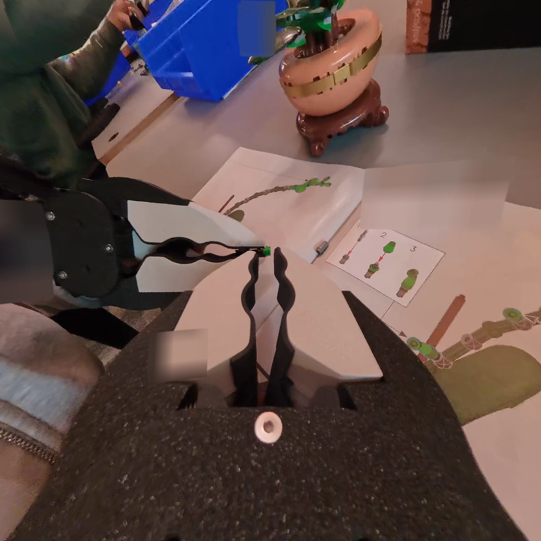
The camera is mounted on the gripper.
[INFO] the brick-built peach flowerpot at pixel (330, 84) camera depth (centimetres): 17.3
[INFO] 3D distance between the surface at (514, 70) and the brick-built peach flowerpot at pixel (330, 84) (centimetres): 14.5
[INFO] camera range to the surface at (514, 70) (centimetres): 17.7
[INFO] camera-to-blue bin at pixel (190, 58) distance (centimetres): 34.5
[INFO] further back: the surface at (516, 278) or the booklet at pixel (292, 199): booklet at pixel (292, 199)
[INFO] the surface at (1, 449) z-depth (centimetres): 12.7
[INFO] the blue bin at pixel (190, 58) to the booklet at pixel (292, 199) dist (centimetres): 32.1
